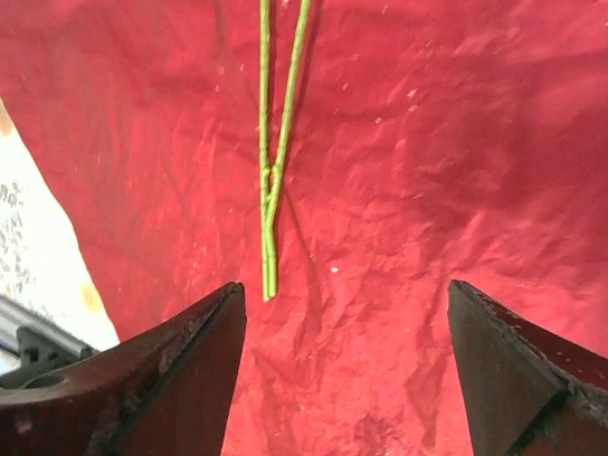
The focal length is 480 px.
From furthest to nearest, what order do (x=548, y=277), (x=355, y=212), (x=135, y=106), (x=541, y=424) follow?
1. (x=135, y=106)
2. (x=355, y=212)
3. (x=548, y=277)
4. (x=541, y=424)

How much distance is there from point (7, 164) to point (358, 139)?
1.501ft

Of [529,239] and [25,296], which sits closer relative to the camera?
[529,239]

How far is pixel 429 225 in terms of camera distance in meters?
0.251

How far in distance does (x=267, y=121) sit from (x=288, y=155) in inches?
0.99

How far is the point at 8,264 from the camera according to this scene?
0.609 m

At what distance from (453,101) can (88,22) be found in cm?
30.7

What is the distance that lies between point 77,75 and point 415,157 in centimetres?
30.4

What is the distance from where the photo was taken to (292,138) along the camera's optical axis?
297 millimetres

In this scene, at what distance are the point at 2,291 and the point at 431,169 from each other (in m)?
0.599

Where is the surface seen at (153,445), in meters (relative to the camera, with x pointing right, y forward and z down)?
(-0.025, 0.082, 0.036)

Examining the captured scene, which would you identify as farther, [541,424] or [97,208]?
[97,208]

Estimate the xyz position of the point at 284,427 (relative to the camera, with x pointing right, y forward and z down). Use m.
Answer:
(-0.014, 0.354, 0.146)

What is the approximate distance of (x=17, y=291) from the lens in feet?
2.000

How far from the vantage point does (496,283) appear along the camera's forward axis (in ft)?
0.771

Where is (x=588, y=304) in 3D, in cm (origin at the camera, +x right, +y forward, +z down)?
(13.1, 21.0, 3.5)

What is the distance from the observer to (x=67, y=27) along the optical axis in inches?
16.07

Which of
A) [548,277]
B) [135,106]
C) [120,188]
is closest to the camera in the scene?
[548,277]

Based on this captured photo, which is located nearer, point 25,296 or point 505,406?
point 505,406

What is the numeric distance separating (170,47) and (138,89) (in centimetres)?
4.6

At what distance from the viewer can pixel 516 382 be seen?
8.4 centimetres

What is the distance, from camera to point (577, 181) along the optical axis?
20.4 centimetres

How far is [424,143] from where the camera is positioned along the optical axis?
24.5 cm
